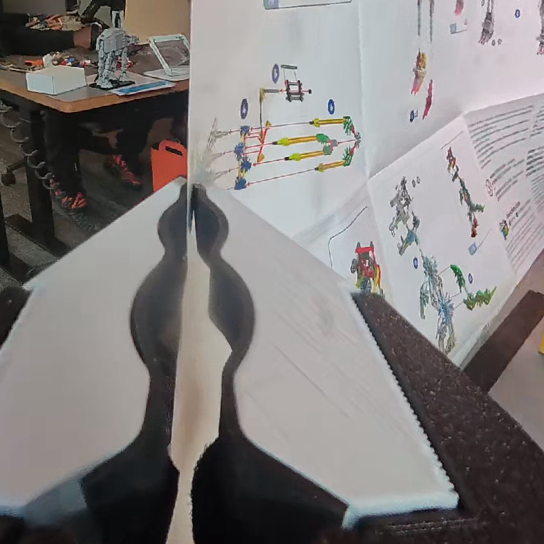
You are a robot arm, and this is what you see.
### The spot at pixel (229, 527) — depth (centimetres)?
I'd estimate 26.3 cm.

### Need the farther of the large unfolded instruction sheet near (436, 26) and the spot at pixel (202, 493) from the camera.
The large unfolded instruction sheet near (436, 26) is further away.

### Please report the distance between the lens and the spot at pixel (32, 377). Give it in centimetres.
Somewhere near 7.7 cm.

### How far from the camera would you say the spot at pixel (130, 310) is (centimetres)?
9.1 cm.

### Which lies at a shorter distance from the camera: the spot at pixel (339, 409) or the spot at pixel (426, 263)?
Looks like the spot at pixel (339, 409).

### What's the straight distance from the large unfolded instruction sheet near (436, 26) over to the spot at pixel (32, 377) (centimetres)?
Looks like 26.6 cm.

